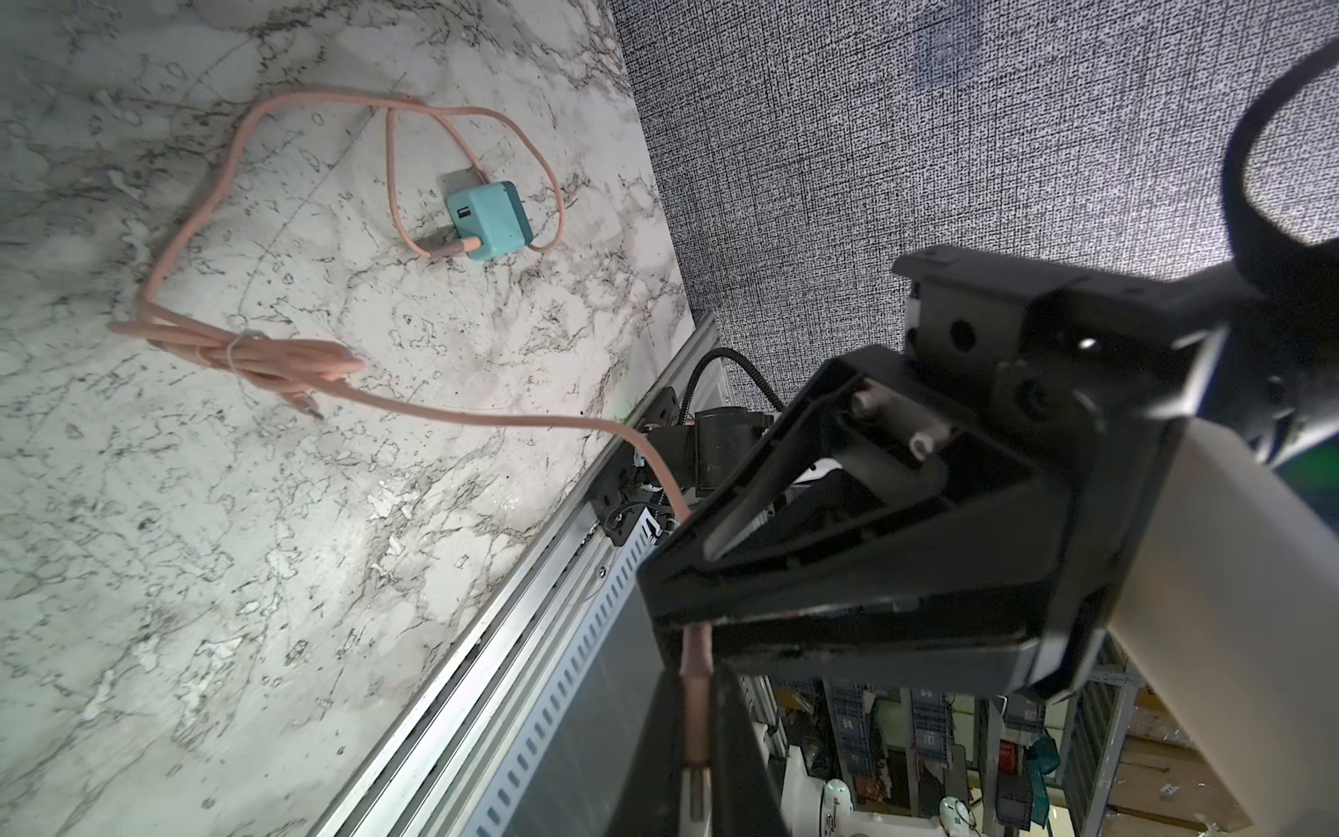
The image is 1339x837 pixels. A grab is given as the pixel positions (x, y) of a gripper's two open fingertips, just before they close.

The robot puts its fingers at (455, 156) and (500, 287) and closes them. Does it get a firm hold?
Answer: Yes

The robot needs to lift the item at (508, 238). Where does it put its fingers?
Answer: [[442, 176], [486, 278]]

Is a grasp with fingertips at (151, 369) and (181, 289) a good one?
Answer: No

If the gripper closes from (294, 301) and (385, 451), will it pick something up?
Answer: Yes

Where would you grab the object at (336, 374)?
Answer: [[357, 437], [374, 379]]

